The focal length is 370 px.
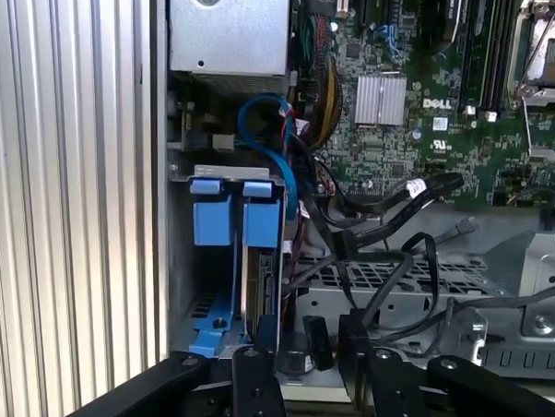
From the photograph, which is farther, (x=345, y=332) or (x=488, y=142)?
(x=488, y=142)

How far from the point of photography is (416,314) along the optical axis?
0.285 metres

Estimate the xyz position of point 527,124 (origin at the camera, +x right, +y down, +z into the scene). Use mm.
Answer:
(226, -76, 326)

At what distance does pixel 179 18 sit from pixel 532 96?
31.2 centimetres

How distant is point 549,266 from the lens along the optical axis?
275 mm

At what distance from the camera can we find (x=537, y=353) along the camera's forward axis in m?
0.289

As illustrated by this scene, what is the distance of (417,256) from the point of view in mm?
367

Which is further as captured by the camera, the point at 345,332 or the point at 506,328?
the point at 506,328

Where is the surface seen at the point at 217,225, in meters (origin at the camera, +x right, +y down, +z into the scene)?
(-0.036, 0.010, 0.219)

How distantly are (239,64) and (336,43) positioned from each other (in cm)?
16.6

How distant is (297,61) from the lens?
32.2cm

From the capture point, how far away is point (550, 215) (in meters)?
0.358

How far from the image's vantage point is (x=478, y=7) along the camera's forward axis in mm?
309

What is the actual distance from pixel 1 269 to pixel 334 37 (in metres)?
0.418

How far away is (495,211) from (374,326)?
0.603 feet

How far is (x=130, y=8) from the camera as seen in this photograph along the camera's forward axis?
0.349m

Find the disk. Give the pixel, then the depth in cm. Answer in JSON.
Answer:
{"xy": [261, 280], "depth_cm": 23.0}

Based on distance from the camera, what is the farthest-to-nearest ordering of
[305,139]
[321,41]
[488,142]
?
1. [488,142]
2. [305,139]
3. [321,41]

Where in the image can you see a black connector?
[316,344]
